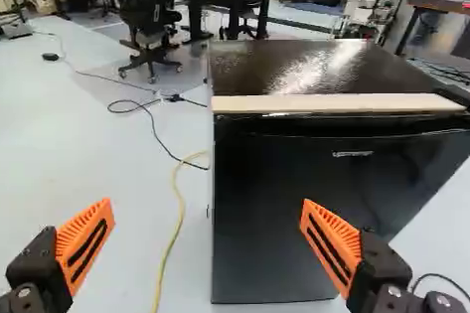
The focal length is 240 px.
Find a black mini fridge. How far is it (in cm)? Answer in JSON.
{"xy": [371, 165], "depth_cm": 41.7}
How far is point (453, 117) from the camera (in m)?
0.377
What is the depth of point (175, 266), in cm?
95.2
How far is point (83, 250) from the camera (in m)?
0.139
